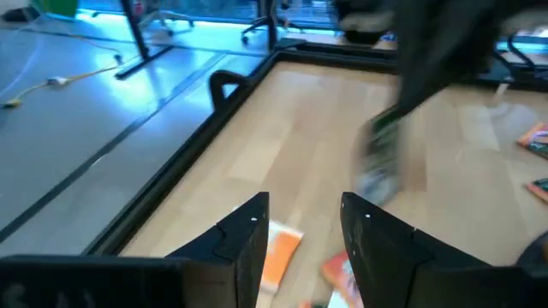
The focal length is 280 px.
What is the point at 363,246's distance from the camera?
3.29 inches

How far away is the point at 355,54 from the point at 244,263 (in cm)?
60.9

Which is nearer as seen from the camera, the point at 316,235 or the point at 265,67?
the point at 316,235

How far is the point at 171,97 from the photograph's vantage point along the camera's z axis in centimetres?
218.4

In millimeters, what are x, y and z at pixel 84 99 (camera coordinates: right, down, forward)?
(-1545, -461, 2210)

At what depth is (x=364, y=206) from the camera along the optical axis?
0.294ft

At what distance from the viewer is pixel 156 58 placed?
2.779m

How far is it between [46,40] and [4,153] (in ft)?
7.376

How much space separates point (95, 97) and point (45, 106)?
0.362m

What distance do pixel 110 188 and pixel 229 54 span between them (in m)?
1.844

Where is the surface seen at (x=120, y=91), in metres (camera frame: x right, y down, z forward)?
(-1.299, -0.548, 2.292)

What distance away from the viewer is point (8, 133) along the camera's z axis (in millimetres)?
1884

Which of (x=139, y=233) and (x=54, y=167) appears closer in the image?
(x=139, y=233)

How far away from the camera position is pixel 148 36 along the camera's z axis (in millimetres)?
3247

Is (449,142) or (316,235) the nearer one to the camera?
(316,235)

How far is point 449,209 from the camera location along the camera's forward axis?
305mm

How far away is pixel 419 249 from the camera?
6.3 centimetres
